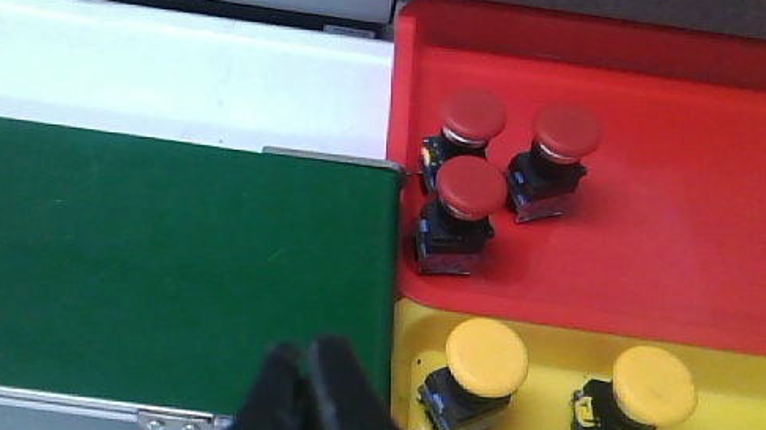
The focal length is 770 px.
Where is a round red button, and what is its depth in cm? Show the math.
Location: (468, 183)
Edges: (437, 188), (506, 188)
Apparent span = 506 − 437 = 69 px
Real span ≈ 3.6 cm
Distance from the camera = focal length × real span / apparent span = 770 × 3.6 / 69 = 40.2 cm
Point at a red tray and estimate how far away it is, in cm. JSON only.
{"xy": [681, 246], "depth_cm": 48.3}
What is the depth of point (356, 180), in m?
0.416
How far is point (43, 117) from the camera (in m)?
0.517
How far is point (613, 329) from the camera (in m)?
0.413
